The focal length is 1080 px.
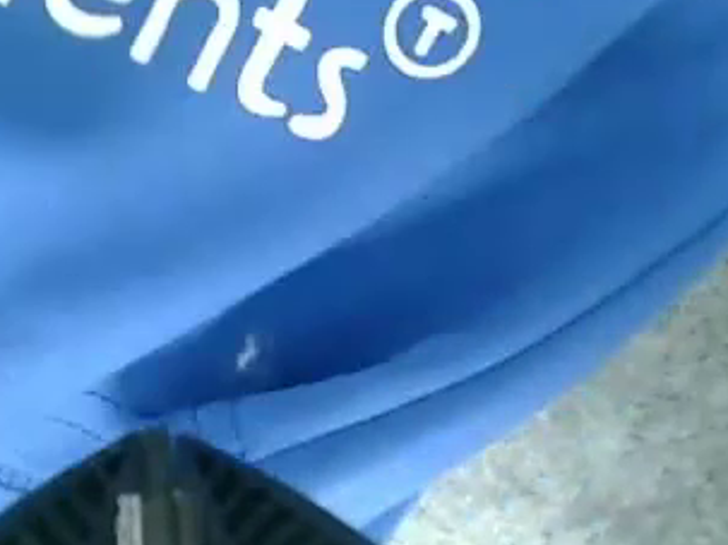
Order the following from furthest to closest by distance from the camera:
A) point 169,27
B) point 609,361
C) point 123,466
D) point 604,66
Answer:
point 609,361 > point 604,66 > point 169,27 > point 123,466

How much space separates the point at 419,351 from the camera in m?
0.172

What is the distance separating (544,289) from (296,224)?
1.67 inches

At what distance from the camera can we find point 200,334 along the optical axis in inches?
6.30

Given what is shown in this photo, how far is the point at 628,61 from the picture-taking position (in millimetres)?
166

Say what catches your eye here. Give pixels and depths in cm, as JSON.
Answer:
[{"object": "blue shirt", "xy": [186, 178], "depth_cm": 15.4}]

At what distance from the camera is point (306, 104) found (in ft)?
0.506

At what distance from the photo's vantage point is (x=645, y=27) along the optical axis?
16.4 centimetres

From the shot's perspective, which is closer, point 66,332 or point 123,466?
point 123,466

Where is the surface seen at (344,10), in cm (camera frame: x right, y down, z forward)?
(-0.3, -3.6, 15.0)

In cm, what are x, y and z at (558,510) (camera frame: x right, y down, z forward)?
(3.6, 4.4, 20.8)

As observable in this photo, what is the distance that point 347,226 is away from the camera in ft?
0.533

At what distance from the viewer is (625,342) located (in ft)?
0.629

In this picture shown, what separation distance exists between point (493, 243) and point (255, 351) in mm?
41

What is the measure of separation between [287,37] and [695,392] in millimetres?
102

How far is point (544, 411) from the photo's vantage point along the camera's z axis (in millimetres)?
196

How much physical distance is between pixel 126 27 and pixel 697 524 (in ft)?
0.475

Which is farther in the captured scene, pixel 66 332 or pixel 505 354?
pixel 505 354
